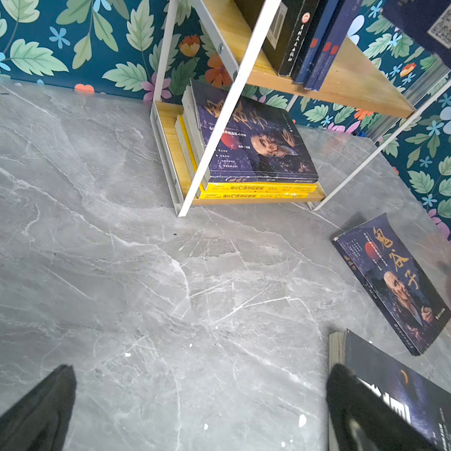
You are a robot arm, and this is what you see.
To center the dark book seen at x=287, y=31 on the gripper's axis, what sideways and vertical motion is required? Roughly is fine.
7 centimetres right, 13 centimetres up.
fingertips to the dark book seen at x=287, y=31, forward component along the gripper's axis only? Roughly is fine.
19 centimetres.
